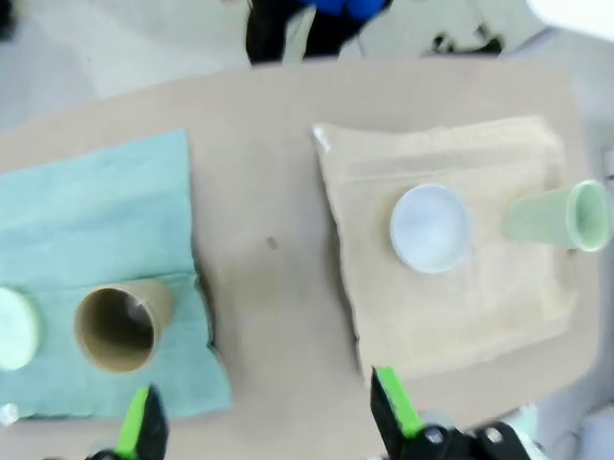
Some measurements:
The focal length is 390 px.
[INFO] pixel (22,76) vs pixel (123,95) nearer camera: pixel (123,95)
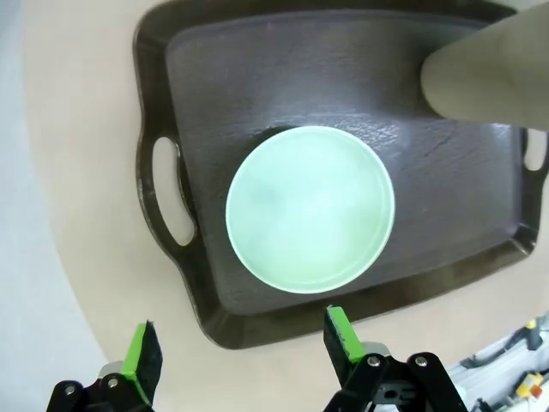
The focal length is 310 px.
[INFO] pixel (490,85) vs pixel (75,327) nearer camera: pixel (490,85)
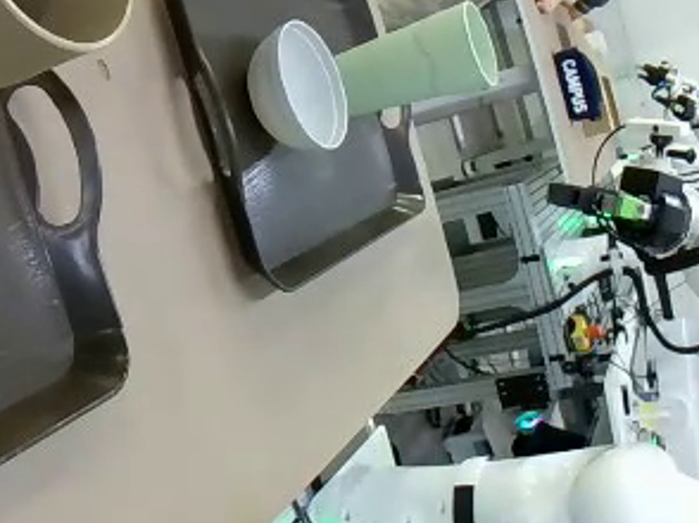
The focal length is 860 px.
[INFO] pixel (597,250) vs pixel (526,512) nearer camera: pixel (526,512)
